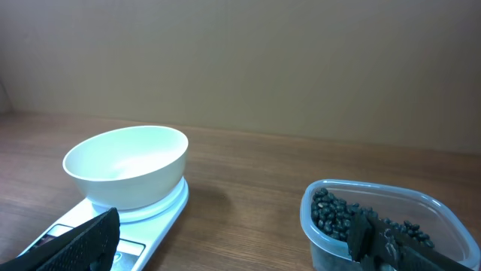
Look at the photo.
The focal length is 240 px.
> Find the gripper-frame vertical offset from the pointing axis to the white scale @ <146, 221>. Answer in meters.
0.169 down
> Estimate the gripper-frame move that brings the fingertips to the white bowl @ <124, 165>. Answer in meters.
0.191 left, 0.144 down and 0.273 forward
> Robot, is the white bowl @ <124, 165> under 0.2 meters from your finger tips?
no
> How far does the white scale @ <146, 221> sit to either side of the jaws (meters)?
0.124 left
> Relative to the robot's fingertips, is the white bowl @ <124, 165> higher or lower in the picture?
higher
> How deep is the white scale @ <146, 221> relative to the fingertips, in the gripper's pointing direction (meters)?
0.174
